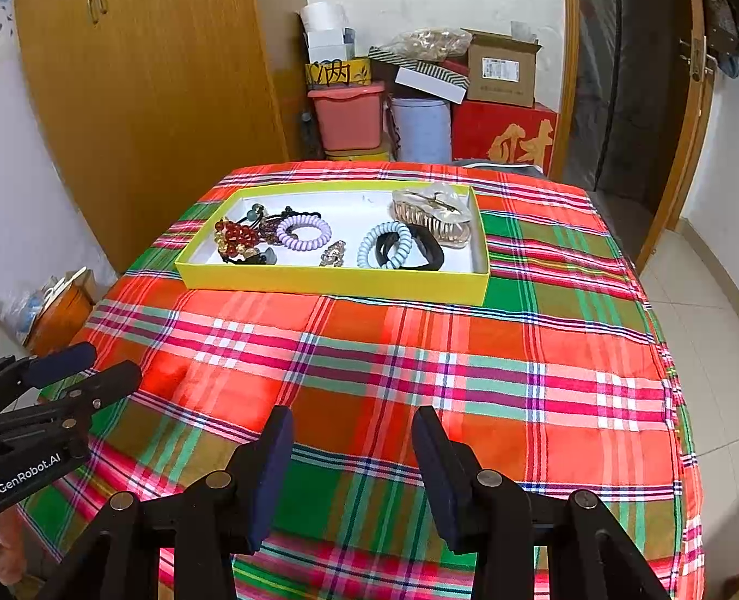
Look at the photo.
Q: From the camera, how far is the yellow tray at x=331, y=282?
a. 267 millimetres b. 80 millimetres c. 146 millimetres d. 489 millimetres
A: a
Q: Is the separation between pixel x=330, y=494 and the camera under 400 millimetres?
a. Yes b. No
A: a
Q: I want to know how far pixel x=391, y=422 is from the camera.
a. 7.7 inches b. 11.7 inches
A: a
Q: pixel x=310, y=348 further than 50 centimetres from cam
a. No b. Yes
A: a
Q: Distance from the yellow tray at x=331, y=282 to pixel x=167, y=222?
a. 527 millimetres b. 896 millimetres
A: b
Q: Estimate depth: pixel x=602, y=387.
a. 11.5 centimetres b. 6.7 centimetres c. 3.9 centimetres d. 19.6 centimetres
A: d
